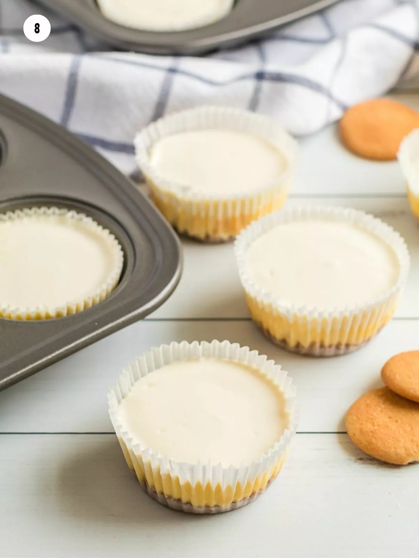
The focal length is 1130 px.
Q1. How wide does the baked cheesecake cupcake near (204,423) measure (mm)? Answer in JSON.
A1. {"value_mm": 68}

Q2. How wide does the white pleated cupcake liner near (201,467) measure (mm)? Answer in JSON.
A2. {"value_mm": 66}

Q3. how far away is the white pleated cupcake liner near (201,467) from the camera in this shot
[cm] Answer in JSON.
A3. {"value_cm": 39}

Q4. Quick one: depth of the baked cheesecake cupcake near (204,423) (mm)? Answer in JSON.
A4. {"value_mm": 418}

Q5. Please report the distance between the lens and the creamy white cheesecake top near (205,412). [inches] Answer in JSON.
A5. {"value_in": 17}

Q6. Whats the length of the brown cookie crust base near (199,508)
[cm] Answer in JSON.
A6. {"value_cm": 5}

